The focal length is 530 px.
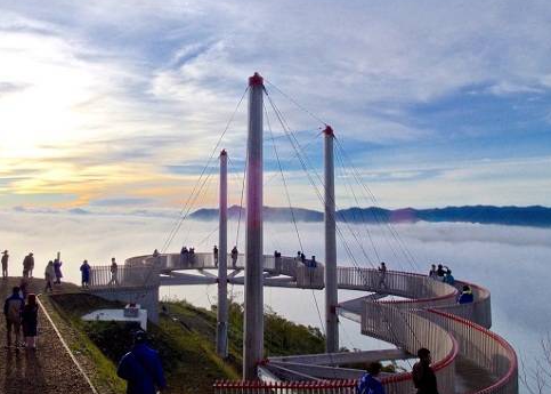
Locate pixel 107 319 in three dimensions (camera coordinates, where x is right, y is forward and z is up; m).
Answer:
(-6.95, 21.54, -5.07)

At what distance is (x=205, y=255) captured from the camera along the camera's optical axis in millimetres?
34141

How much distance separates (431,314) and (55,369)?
11.1 m

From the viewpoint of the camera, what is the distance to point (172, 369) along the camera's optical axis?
22950 mm

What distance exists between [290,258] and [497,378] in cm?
1815

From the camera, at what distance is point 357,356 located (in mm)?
18583

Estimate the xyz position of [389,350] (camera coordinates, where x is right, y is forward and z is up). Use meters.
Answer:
(4.02, 18.61, -5.42)

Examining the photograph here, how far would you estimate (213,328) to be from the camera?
38.8 metres

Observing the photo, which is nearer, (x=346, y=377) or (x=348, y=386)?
(x=348, y=386)

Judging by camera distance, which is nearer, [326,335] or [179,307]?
[326,335]

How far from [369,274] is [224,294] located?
8516mm

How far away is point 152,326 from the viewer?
27.8 meters

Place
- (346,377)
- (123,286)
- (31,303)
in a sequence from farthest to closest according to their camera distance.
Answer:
(123,286) > (346,377) > (31,303)

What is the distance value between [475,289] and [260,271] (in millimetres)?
12262

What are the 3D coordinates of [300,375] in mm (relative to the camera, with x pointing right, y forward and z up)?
(685, 14360, -4896)

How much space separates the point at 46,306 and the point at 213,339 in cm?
1671

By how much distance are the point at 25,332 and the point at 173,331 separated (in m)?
16.4

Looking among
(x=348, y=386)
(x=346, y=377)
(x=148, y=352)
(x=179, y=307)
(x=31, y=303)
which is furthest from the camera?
(x=179, y=307)

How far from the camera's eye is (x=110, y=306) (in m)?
24.2

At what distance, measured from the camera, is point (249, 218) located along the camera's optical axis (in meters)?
13.7

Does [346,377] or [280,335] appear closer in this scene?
[346,377]

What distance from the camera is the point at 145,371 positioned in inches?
318

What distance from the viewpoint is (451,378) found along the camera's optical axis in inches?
452
